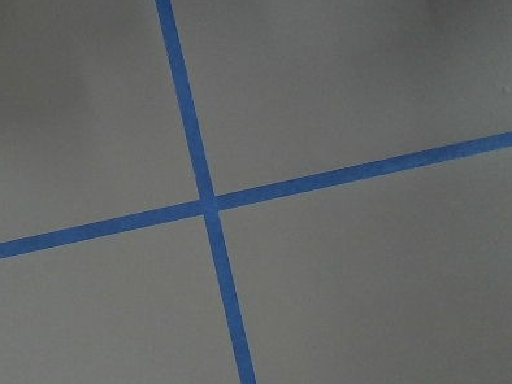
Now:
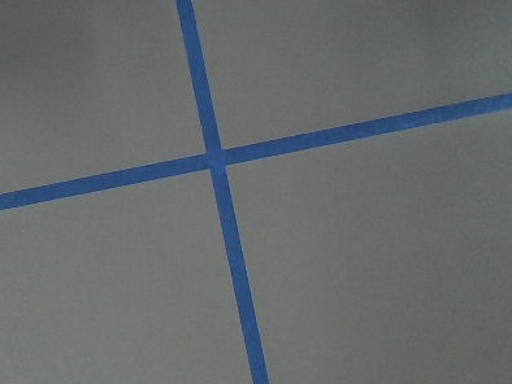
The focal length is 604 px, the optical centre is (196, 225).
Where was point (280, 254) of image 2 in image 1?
[272, 296]
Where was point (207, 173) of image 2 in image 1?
[200, 218]
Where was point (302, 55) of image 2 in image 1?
[289, 103]
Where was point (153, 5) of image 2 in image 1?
[146, 59]
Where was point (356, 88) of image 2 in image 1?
[343, 134]
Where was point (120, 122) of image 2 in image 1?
[115, 171]
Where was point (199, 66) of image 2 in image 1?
[191, 117]
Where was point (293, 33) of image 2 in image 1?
[280, 82]
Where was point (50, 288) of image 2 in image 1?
[50, 333]
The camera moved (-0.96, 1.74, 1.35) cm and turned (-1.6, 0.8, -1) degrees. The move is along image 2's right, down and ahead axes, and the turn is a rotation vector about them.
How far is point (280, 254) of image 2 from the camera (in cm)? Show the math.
In image 1: (272, 296)
Lens distortion: small
With the camera's turn undone = (272, 296) rotated by (1.6, -0.8, 1) degrees = (262, 280)
Disparity in y = 280 - 254 = 26 px
Pixels from centre = 280 - 225 = 55 px
Depth = (focal length * move down - pixels from centre * move ahead) / disparity = (604 * 1.74 - 55 * 1.35) / 26 = (1050.96 - 74.25) / 26 = 976.71 / 26 = 37.6 cm
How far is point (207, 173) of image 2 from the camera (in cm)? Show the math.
In image 1: (200, 218)
Lens distortion: small
With the camera's turn undone = (200, 218) rotated by (1.6, -0.8, 1) degrees = (192, 201)
Disparity in y = 201 - 173 = 28 px
Pixels from centre = 201 - 225 = -24 px
Depth = (focal length * move down - pixels from centre * move ahead) / disparity = (604 * 1.74 - (-24) * 1.35) / 28 = (1050.96 - (-32.4)) / 28 = 1083.36 / 28 = 38.7 cm
